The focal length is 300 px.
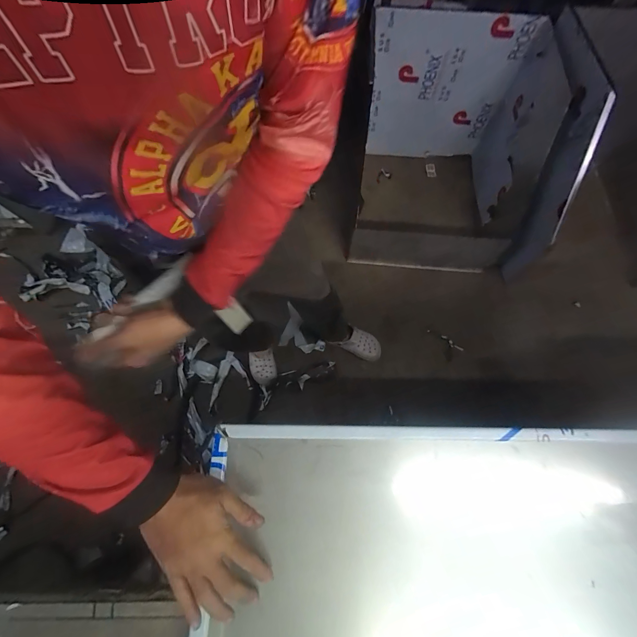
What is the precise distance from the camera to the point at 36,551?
1009 millimetres

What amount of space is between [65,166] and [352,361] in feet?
3.768

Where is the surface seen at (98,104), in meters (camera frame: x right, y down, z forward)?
(-0.140, -0.137, 0.190)

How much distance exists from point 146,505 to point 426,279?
1549mm

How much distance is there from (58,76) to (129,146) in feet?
0.171

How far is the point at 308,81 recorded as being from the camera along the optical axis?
266 mm

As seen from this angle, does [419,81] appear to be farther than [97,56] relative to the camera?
Yes

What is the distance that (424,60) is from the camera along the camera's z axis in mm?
1255

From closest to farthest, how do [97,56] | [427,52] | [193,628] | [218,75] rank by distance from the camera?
[97,56] → [218,75] → [193,628] → [427,52]

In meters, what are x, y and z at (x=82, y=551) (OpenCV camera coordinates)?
(-0.792, 0.781, 1.011)

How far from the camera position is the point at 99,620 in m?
0.362

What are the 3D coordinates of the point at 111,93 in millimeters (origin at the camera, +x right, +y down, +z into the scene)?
(-130, -142, 187)

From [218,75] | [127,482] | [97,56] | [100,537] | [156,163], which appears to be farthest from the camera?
[100,537]

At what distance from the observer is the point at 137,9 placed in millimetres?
158

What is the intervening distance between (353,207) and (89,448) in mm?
1096

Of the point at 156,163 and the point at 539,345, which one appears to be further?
the point at 539,345

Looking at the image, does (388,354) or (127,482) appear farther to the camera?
(388,354)

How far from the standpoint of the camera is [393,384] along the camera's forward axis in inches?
50.29

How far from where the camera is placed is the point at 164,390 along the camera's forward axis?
1.233 metres

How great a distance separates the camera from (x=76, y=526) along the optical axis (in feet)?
3.442

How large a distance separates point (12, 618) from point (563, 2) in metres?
2.066

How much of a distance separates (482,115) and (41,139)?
1822 mm

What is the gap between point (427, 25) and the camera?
1.179 metres
